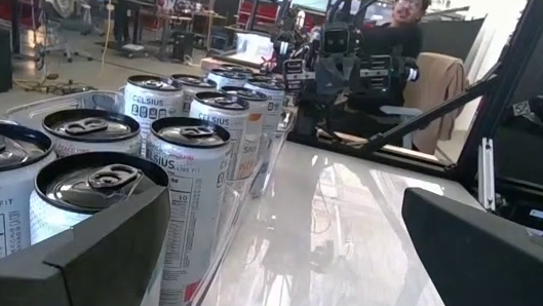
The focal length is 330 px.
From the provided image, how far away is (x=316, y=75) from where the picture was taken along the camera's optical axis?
22.25 inches

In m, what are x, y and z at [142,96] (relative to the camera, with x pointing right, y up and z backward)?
(-0.124, 0.055, -0.314)

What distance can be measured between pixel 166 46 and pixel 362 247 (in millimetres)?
4853

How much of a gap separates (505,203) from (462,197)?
16.4cm

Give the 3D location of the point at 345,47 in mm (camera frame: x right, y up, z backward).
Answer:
(127, 182, -574)

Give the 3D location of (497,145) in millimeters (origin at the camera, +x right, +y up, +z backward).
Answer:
(557, 19, -831)

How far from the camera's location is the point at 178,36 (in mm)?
4660

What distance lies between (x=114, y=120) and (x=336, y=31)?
17.68 inches

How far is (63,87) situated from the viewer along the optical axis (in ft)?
11.725

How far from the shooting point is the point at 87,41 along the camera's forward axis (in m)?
4.482

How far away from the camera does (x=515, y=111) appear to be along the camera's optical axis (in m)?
0.685

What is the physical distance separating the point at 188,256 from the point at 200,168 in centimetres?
7.0

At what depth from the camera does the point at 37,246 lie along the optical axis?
0.209ft

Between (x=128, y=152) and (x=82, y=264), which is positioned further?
(x=128, y=152)

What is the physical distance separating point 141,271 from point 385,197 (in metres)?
0.552

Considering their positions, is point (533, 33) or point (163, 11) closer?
point (533, 33)

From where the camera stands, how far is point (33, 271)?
5.4 cm

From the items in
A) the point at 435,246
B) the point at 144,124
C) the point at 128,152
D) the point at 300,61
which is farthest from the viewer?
the point at 300,61

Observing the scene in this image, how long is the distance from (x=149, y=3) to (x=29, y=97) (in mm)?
2093

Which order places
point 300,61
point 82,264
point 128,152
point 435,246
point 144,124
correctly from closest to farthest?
point 82,264, point 435,246, point 128,152, point 144,124, point 300,61

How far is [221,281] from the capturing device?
324 millimetres

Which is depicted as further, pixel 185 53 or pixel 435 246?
pixel 185 53

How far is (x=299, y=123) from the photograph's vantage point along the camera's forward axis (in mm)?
781
